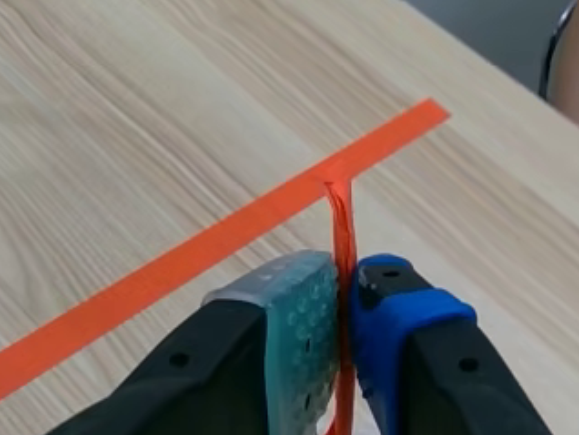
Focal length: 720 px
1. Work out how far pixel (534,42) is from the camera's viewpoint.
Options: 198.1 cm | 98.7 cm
98.7 cm
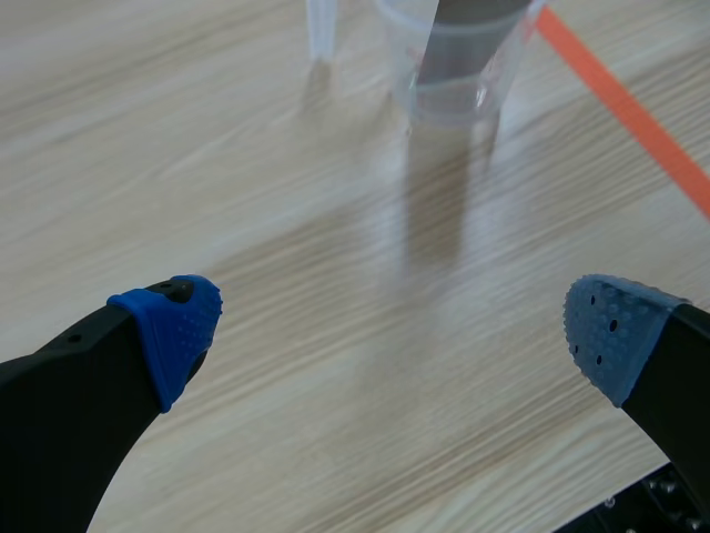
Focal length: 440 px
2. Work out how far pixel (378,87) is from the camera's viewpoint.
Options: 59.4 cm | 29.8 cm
29.8 cm
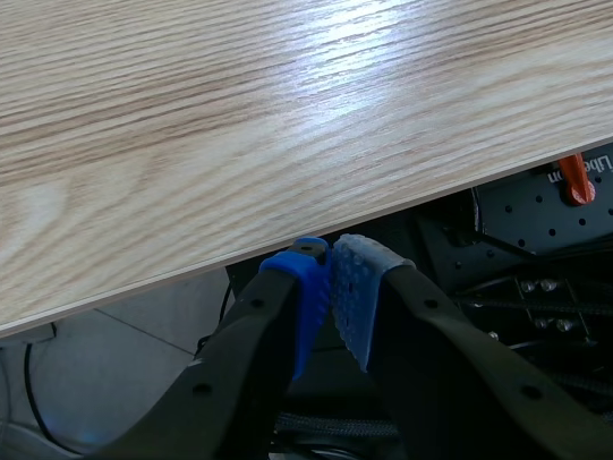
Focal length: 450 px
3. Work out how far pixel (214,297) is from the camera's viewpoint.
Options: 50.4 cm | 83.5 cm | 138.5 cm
83.5 cm
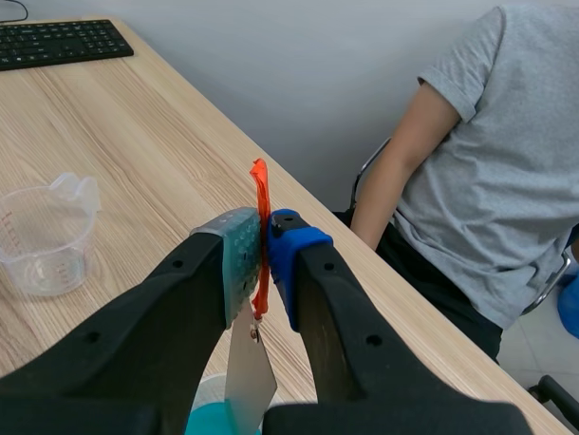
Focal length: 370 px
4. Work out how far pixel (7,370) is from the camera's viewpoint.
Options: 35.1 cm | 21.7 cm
35.1 cm
